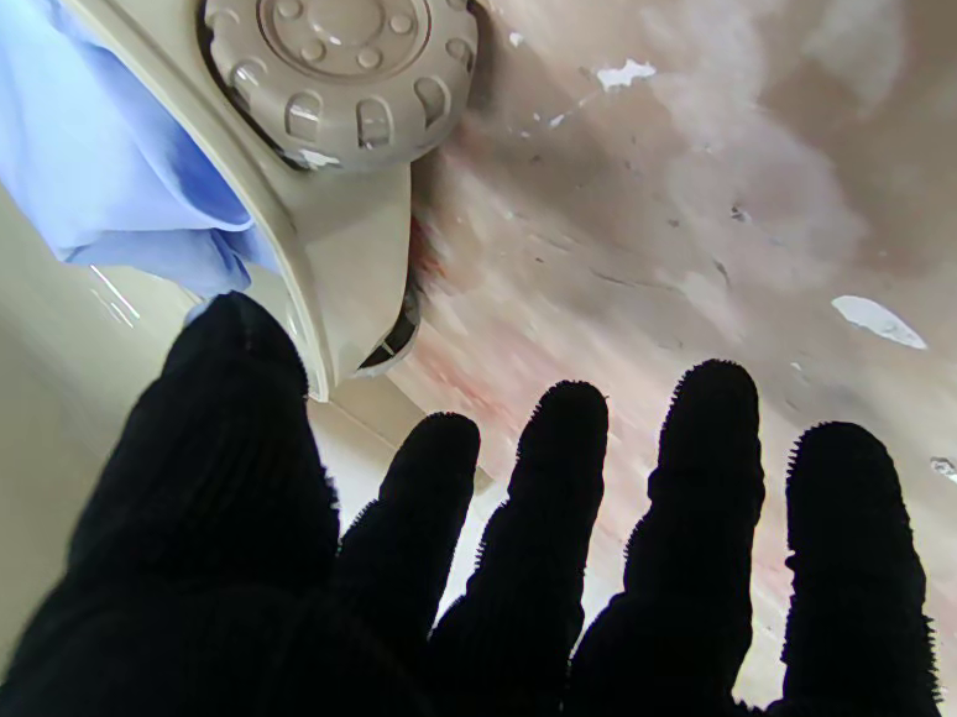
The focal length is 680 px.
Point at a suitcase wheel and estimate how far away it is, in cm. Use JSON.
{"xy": [345, 20], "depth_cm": 14.0}
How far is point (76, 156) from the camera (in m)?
0.17
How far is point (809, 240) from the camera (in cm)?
13.2
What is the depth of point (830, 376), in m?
0.15
